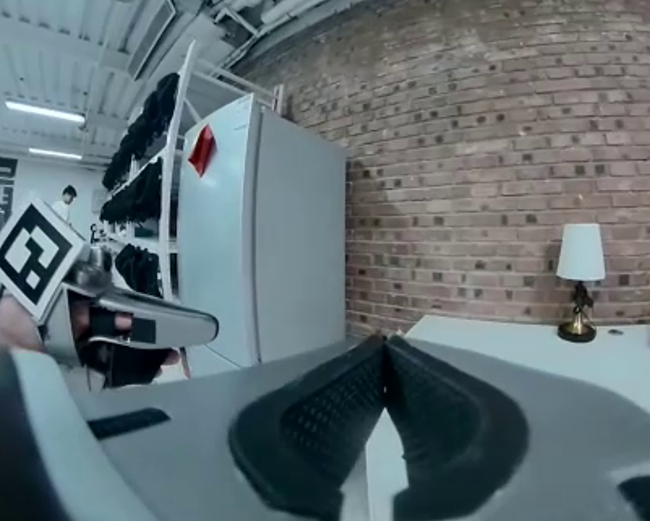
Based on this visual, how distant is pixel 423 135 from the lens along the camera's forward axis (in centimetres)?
87.5

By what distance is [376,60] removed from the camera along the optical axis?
96.3 cm

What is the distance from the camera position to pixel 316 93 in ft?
4.030

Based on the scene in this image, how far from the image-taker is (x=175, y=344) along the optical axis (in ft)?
0.643

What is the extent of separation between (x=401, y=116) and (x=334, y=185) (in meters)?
0.442

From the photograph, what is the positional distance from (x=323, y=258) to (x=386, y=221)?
32.2 cm

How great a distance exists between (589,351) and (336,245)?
989 mm

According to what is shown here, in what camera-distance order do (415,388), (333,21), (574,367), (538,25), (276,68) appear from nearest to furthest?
(415,388), (574,367), (538,25), (333,21), (276,68)

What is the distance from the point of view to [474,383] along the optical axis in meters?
0.064

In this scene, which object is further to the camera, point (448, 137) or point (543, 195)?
point (448, 137)

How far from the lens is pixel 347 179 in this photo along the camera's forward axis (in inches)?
45.21

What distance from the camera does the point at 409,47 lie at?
0.844m

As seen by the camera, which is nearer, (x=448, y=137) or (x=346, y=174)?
(x=448, y=137)

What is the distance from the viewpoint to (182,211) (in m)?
0.955

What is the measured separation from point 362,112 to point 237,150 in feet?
2.293

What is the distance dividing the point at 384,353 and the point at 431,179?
94.9 cm

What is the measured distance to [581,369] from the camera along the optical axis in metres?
0.394

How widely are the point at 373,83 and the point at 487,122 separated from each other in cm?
60.5

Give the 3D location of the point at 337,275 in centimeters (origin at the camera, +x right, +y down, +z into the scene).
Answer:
(5.6, 6.6, 110.1)

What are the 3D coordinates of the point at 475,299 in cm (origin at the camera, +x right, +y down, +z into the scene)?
(56.8, 17.0, 83.1)

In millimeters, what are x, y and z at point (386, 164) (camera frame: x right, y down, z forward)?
(265, -425, 1005)

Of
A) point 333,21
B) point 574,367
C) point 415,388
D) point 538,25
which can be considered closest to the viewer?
point 415,388

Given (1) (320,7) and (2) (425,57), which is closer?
(2) (425,57)
